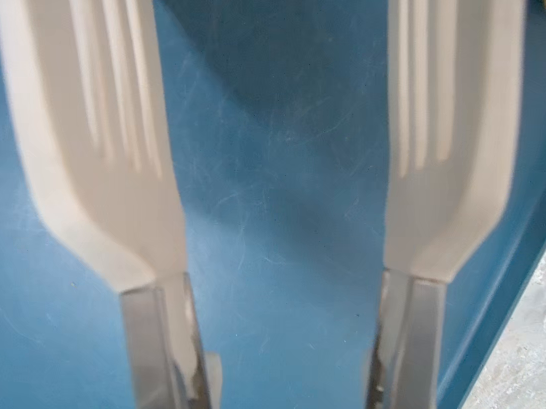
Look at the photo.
Q1. How far off is the point at x=531, y=192 from whoever took this picture?
(A) 16 centimeters
(B) 25 centimeters
A1. A

Q2. How big is the depth gap between the point at x=516, y=343 and the point at x=328, y=235?
(A) 12 centimeters
(B) 6 centimeters
A2. B

Q3. Is the camera more than 30 centimeters away from the point at x=192, y=239?
(A) No
(B) Yes
A3. A

